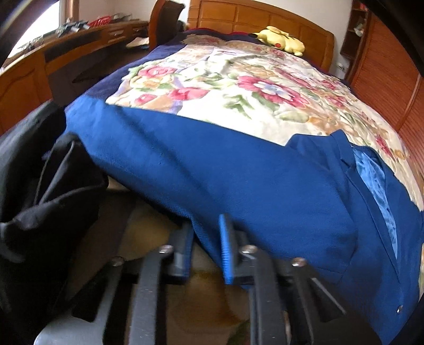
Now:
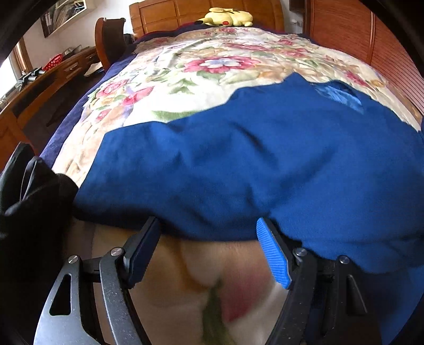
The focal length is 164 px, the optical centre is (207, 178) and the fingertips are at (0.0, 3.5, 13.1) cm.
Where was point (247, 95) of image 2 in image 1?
[304, 144]
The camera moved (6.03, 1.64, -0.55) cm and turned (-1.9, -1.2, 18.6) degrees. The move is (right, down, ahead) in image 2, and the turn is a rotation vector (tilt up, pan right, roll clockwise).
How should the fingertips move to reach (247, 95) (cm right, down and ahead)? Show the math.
Match in image 1: (304, 144)
Lens distortion: too large to triangulate
Depth ≈ 17.7 cm
Right of the camera ≈ 4.8 cm
Down from the camera ≈ -10.1 cm
From the fingertips = (right, down, depth) − fingertips = (4.8, -10.1, 17.7) − (0.0, 3.5, 13.1) = (4.8, -13.6, 4.6) cm
Would the fingertips close on that exact spot? no
